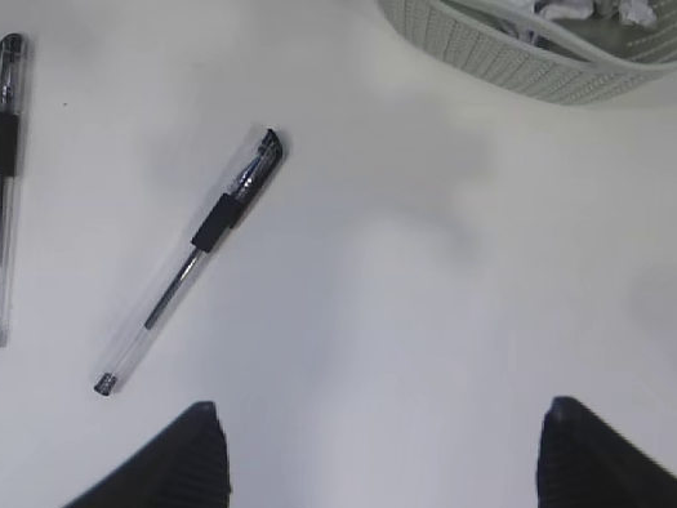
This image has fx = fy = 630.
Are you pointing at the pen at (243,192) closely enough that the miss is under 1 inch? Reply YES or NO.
NO
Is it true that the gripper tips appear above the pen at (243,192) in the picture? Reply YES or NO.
NO.
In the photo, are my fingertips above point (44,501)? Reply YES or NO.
YES.
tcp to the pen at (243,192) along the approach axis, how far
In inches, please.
Something like 7.9 inches.
